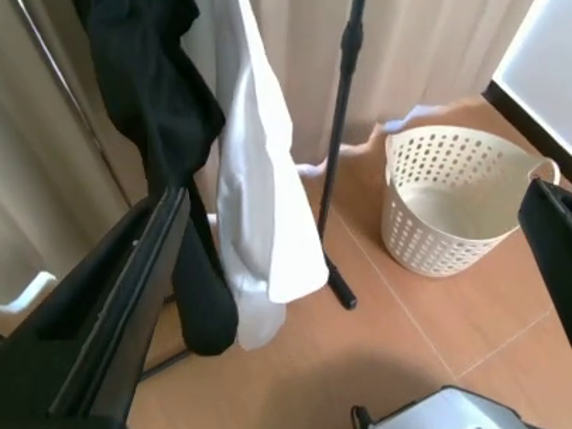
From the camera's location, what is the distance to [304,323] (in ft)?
4.245

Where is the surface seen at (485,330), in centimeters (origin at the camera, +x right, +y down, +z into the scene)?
(57.5, 33.7, 128.3)

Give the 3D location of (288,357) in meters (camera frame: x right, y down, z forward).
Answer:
(0.008, 0.389, 1.244)

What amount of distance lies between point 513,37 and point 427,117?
39.0cm

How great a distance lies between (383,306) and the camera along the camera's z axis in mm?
1319

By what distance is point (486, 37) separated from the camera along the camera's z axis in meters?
1.438

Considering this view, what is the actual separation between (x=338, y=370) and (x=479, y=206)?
2.177 ft

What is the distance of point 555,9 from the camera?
136.6 cm

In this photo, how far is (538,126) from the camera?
1.592 meters

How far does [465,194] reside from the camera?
1419 mm

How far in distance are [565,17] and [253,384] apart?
142.5 centimetres

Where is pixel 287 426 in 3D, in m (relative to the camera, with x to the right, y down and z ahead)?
(0.003, 0.536, 1.150)

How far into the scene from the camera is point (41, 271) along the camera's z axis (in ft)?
3.997

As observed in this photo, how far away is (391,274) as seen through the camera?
4.508 ft

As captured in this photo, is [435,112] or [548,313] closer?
[548,313]

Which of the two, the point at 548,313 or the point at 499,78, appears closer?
the point at 548,313

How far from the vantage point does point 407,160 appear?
1348 millimetres

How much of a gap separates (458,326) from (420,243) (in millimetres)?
291

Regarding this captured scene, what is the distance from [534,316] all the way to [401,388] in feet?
1.549

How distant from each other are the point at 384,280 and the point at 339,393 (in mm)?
359
